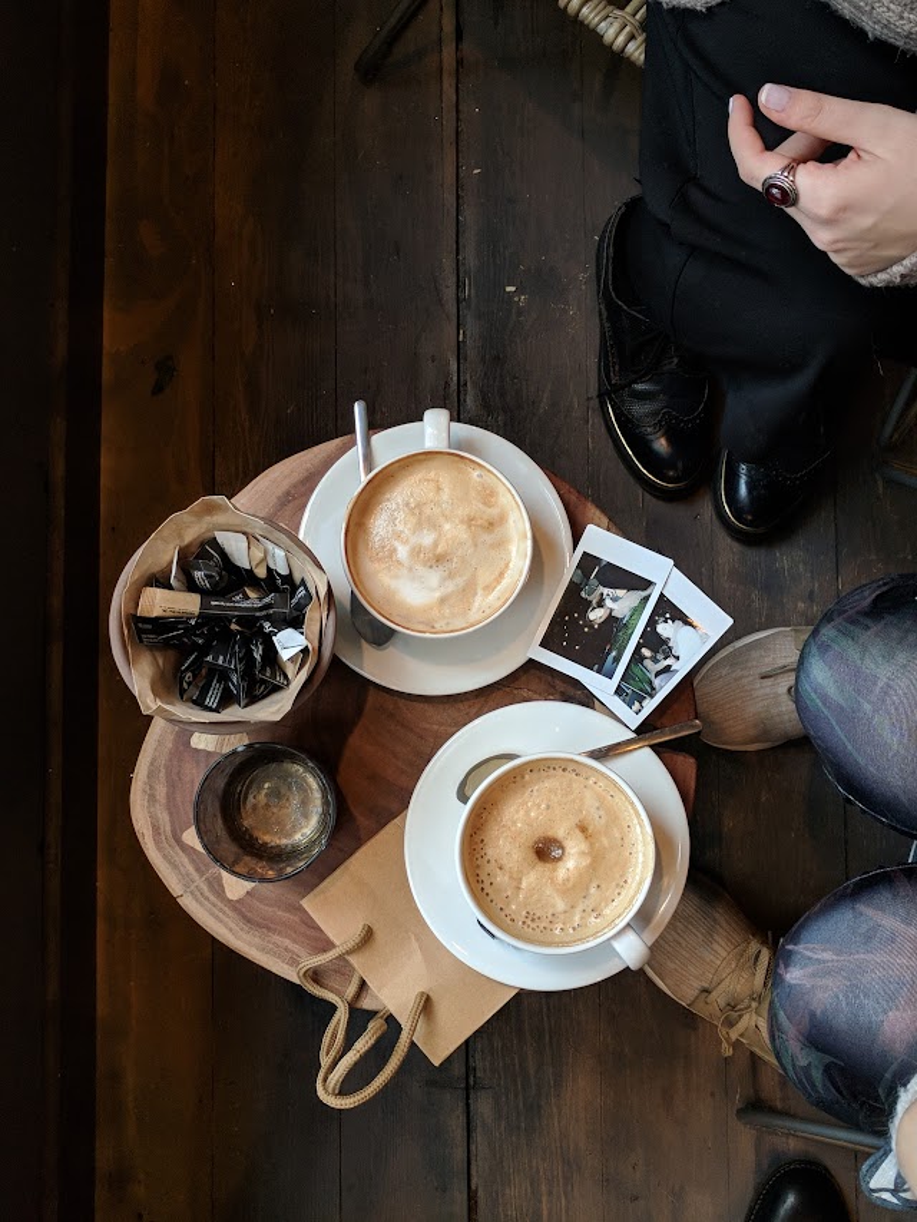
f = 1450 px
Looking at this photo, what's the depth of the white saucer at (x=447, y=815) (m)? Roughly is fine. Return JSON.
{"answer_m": 0.84}

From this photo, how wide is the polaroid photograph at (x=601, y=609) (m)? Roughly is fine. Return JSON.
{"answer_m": 0.06}

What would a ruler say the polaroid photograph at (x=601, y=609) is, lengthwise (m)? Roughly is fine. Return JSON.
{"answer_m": 0.09}

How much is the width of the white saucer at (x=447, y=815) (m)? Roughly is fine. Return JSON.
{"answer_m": 0.16}

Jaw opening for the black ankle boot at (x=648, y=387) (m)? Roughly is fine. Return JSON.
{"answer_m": 0.08}

